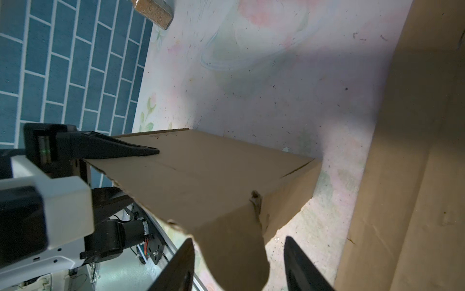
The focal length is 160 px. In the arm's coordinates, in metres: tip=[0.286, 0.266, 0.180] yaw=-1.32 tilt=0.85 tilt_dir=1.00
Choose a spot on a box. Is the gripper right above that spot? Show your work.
Box: at (404, 252)
Going straight down, the gripper lands at: (272, 225)
Gap right in the image ≈ 0.090 m
Gap up in the image ≈ -0.038 m
Image right, in the arm's axes = (cos(yaw), sin(yaw)) = (cos(-1.32), sin(-1.32)) = (0.248, -0.969)
Image up, in the arm's axes = (-sin(yaw), cos(yaw)) = (0.969, 0.248)
Move = gap right * image right + gap up * image up = 0.090 * (0.248, -0.969) + (-0.038) * (0.969, 0.248) = (-0.015, -0.097) m
Target = tip + move = (0.286, 0.266) + (-0.015, -0.097) = (0.271, 0.169) m
Distance to move = sqrt((-0.015)^2 + (-0.097)^2) = 0.098 m
Lined up (within 0.02 m)? 0.098 >= 0.02, so no
